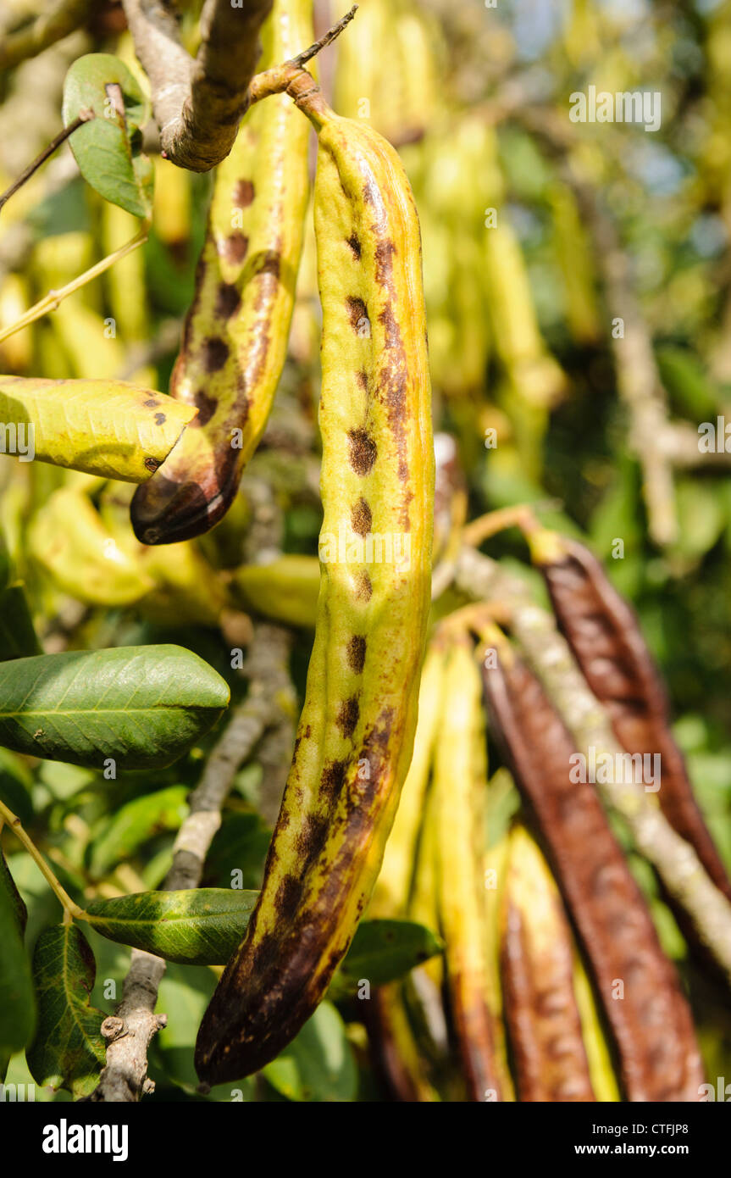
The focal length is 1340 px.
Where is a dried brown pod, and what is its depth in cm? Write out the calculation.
Position in the image: (595, 890)
Opposite edges: (493, 628), (680, 1098)
Span in the image = sqrt((680 - 493)^2 + (1098 - 628)^2) = 506 px
Physical span ≈ 13.2 cm
Depth = focal length * physical span / span in the image = 1340 * 13.2 / 506 = 35.0 cm
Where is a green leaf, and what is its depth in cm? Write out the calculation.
Position in the image: (66, 1014)
Opposite edges: (61, 925), (77, 1098)
Span in the image = sqrt((77 - 61)^2 + (1098 - 925)^2) = 174 px
Physical span ≈ 3.0 cm
Depth = focal length * physical span / span in the image = 1340 * 3.0 / 174 = 23.1 cm
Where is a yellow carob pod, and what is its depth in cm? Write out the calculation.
Position in the image: (351, 601)
Opposite edges: (259, 1068), (393, 156)
Span in the image = sqrt((393 - 259)^2 + (1068 - 156)^2) = 922 px
Physical span ≈ 16.3 cm
Depth = focal length * physical span / span in the image = 1340 * 16.3 / 922 = 23.7 cm
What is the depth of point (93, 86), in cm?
25.6
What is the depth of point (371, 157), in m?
0.240
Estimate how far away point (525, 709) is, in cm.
37.1
